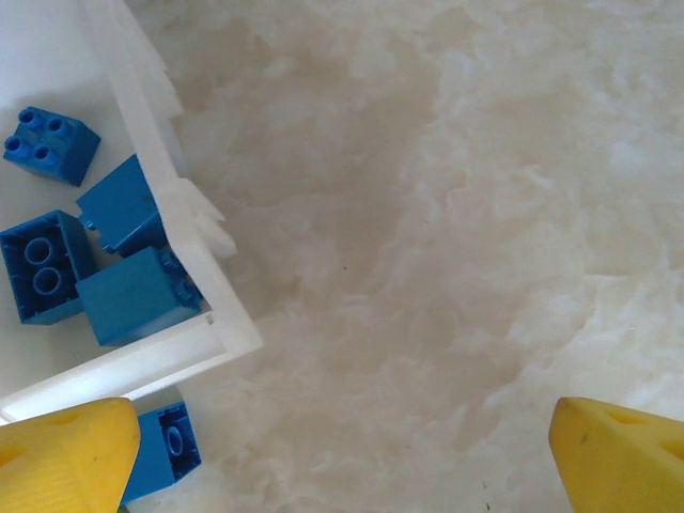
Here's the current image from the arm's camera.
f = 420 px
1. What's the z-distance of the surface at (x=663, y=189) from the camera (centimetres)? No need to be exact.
About 23 cm from the camera.
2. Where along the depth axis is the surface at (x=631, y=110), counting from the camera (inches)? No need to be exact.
Close to 9 in.
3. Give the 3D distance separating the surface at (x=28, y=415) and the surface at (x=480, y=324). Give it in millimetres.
Close to 208 mm.
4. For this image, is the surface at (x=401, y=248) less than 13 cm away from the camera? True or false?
False.
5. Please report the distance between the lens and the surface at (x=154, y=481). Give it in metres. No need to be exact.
Roughly 0.17 m.
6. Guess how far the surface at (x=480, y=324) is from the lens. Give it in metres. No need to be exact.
I'd say 0.21 m.
